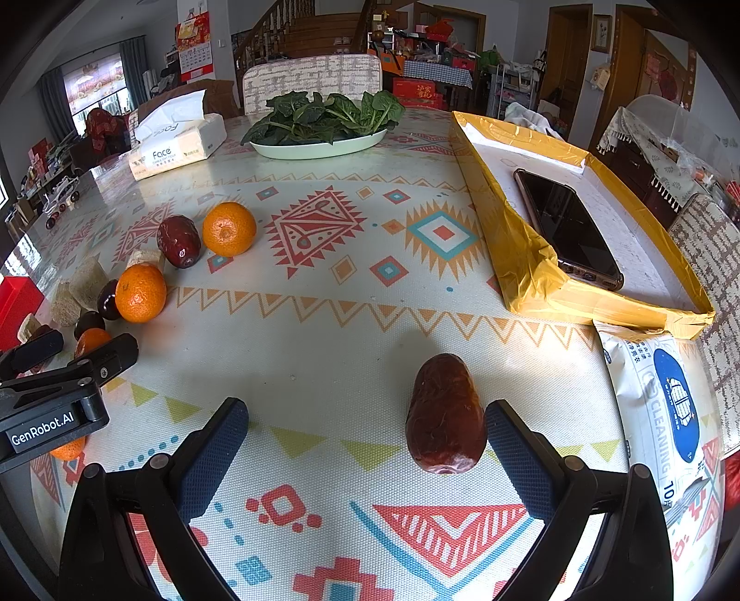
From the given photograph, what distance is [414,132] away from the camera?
33.3 cm

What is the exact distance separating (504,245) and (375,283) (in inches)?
3.07

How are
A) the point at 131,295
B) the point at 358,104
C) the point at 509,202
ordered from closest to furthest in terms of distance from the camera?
the point at 131,295 → the point at 509,202 → the point at 358,104

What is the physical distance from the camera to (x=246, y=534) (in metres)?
0.081

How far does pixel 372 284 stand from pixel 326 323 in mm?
36

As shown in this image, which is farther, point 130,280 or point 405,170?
point 405,170

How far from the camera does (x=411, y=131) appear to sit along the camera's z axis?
335mm

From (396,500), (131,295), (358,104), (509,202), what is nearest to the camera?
(396,500)

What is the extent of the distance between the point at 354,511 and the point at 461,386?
63mm

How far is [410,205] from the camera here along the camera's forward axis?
208 millimetres

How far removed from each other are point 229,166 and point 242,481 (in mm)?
326

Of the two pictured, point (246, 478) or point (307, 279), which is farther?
point (307, 279)

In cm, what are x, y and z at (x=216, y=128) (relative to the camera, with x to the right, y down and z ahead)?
(-21.9, -28.0, 30.4)

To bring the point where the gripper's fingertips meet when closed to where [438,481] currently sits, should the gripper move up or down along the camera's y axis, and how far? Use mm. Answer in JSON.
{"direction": "down", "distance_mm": 28}

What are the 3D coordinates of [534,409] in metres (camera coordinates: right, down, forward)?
(0.080, 0.043, 0.112)

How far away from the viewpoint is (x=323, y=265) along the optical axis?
0.167 m

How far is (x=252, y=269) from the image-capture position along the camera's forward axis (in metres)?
0.166

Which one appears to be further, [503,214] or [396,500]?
[503,214]

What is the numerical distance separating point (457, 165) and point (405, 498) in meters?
0.301

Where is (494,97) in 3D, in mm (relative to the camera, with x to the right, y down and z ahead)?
(1579, -2716, 2411)

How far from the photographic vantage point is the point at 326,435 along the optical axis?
0.109 meters

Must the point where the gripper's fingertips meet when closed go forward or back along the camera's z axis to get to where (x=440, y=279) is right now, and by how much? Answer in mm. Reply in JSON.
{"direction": "forward", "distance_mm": 31}

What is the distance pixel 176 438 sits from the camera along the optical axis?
0.103m

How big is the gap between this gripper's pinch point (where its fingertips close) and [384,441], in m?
0.026

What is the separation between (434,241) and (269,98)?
0.793 metres

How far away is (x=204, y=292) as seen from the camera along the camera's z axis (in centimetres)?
15.5

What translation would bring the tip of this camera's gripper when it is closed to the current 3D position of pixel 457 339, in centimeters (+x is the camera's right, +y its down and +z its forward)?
(4.5, -2.6, 0.7)
